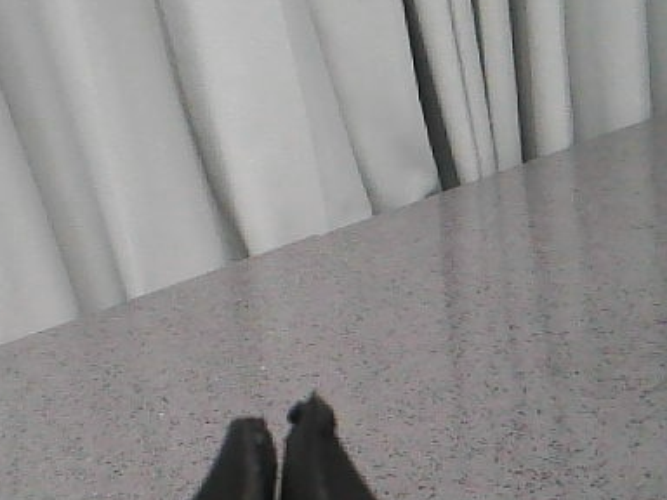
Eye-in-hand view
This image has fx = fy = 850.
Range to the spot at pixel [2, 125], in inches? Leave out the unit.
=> 23.5
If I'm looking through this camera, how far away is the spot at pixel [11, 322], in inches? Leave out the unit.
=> 24.9
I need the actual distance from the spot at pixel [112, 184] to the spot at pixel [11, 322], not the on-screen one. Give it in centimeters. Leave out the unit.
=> 12.8
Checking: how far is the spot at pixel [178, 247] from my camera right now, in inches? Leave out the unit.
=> 27.5
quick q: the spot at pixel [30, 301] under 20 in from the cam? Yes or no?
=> no
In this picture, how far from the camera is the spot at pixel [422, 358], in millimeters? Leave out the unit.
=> 520
